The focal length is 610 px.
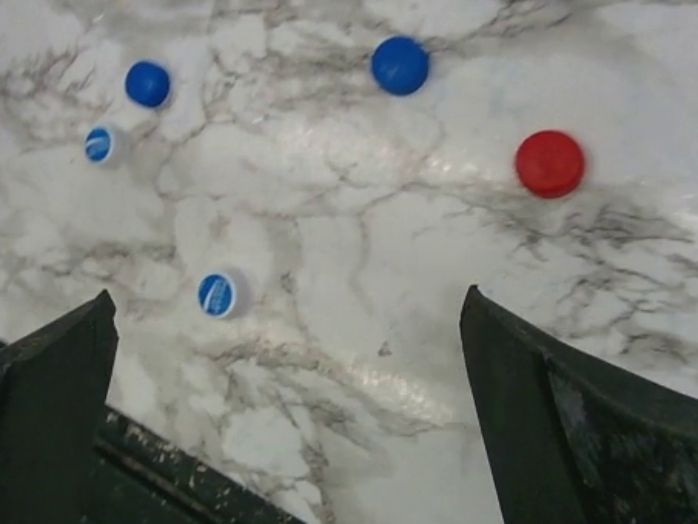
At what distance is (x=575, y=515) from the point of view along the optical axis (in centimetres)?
8.9

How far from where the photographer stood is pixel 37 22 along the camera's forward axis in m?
0.449

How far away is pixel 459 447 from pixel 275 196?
172mm

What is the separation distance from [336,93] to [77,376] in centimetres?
26.0

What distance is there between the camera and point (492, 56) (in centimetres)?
31.1

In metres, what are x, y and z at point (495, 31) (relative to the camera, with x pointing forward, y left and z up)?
(0.311, -0.075, 0.119)

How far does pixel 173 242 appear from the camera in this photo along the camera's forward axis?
0.388 meters

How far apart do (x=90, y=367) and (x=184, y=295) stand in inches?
10.28

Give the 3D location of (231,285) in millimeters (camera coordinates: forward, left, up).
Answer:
(352, 69, -14)

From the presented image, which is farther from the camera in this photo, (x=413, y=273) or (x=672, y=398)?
(x=413, y=273)

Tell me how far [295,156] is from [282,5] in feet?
0.314

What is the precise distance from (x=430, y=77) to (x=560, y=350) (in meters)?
0.245

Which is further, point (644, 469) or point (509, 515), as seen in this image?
point (509, 515)

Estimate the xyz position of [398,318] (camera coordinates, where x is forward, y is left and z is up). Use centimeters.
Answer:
(32.7, -2.6, -3.0)

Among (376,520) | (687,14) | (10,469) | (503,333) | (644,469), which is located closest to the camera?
(644,469)

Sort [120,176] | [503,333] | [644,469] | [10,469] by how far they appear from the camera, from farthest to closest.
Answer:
1. [120,176]
2. [503,333]
3. [10,469]
4. [644,469]

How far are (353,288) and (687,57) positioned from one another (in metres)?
0.195

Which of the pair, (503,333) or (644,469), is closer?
(644,469)

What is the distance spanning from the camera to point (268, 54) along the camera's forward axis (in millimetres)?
364

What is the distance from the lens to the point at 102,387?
13.6 cm

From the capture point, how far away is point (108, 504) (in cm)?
40.3

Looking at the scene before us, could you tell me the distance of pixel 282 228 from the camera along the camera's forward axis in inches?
14.04

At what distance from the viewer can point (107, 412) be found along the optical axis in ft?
1.345
